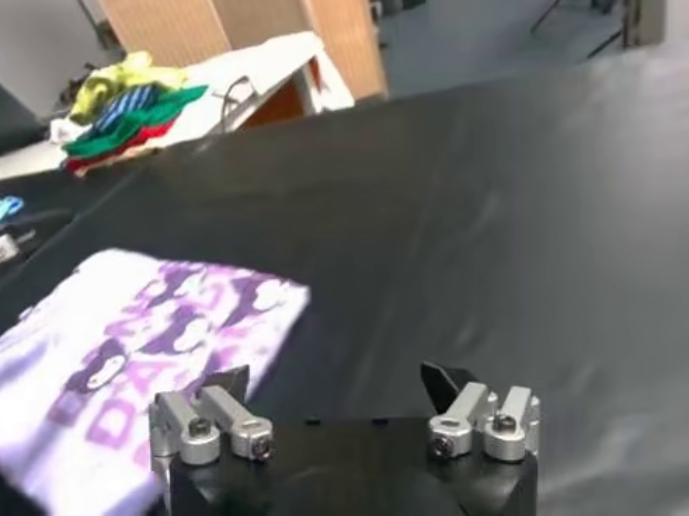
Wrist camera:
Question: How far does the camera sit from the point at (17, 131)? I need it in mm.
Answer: Approximately 1331 mm.

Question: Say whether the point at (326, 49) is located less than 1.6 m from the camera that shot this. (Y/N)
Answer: N.

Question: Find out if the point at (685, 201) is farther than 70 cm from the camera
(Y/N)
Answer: N.

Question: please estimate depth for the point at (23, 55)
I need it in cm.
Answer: Approximately 336.1 cm.

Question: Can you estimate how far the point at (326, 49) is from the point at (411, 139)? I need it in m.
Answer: Approximately 2.351 m.

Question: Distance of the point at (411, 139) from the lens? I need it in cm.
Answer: Approximately 49.9 cm.

